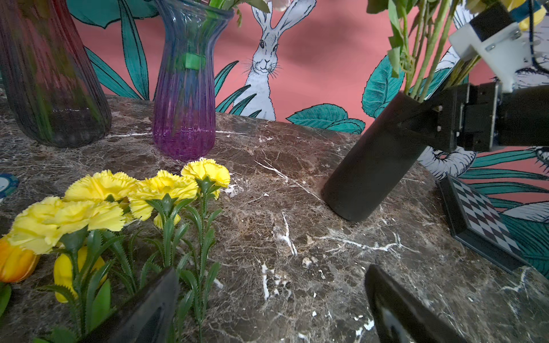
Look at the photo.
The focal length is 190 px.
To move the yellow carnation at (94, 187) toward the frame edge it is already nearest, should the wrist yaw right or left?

right

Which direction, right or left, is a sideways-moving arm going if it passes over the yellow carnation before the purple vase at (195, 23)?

right

